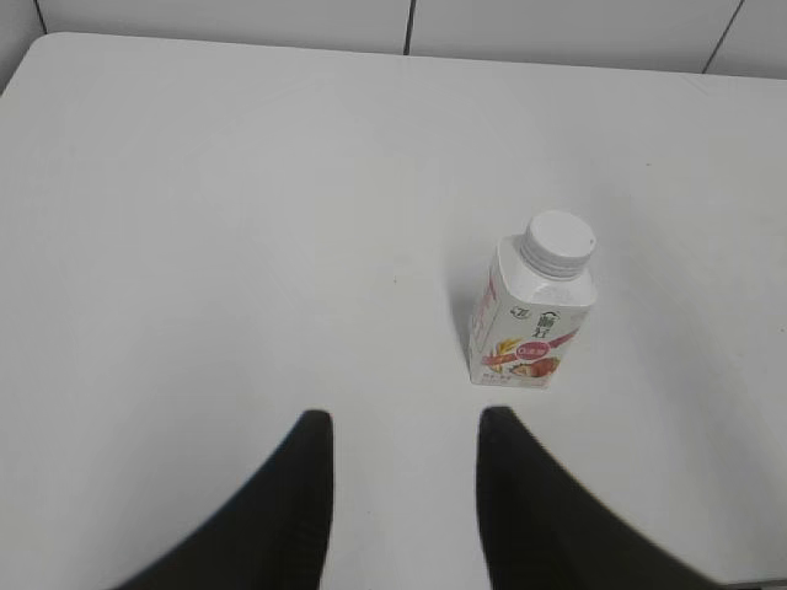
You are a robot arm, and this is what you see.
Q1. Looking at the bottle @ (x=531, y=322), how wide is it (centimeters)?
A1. Just about 6.1 cm.

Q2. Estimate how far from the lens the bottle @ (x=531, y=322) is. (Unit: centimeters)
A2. I'd say 35.8 cm.

